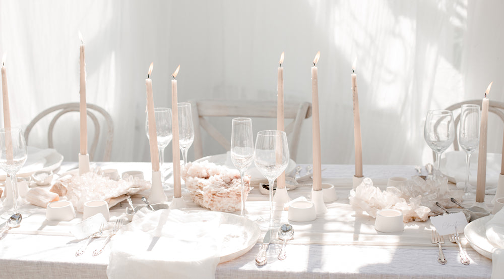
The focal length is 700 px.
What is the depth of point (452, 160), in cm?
214.0
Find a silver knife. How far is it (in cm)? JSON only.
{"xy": [263, 249], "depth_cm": 151.5}
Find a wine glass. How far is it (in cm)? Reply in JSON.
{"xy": [271, 159], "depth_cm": 160.2}
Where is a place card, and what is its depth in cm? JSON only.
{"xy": [449, 223], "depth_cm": 159.8}
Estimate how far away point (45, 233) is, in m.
1.64
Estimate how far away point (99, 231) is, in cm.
162.1
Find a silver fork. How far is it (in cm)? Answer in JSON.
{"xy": [460, 250], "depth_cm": 148.7}
